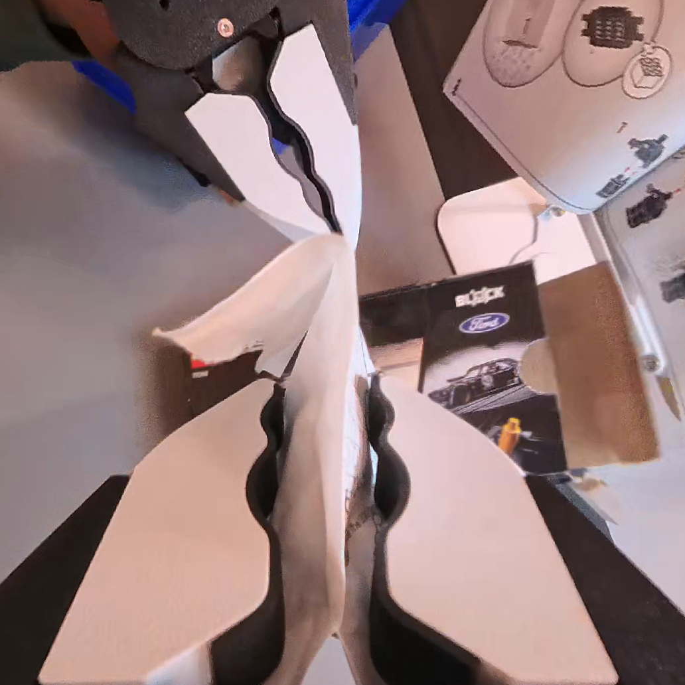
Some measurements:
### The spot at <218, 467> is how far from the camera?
9.4 centimeters

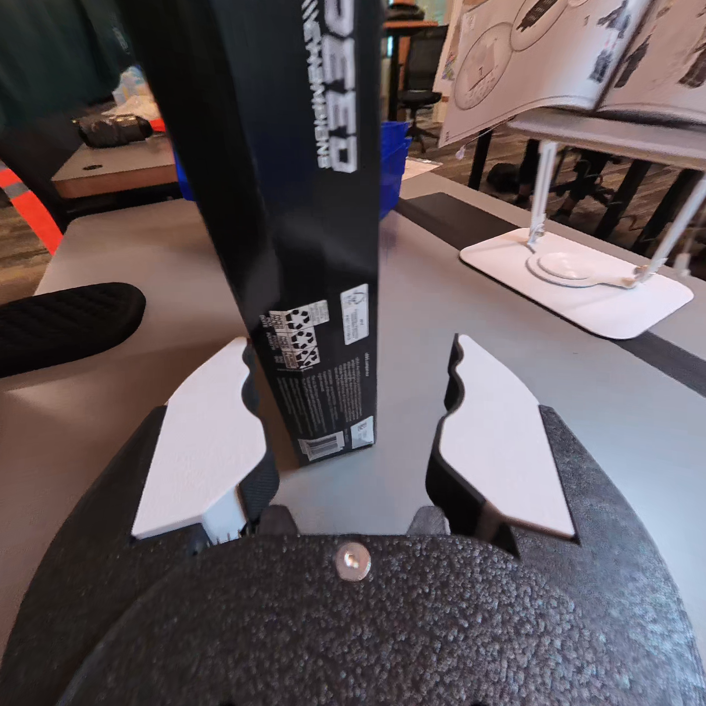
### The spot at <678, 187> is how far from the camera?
132.2 centimeters

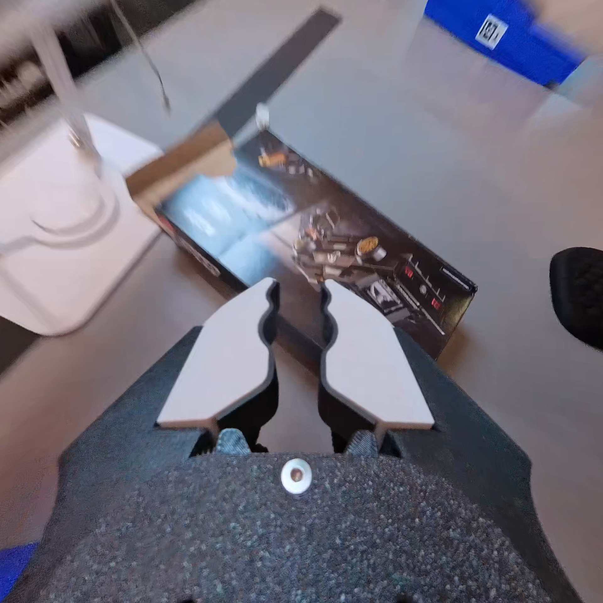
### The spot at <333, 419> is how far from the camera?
7.2 centimeters

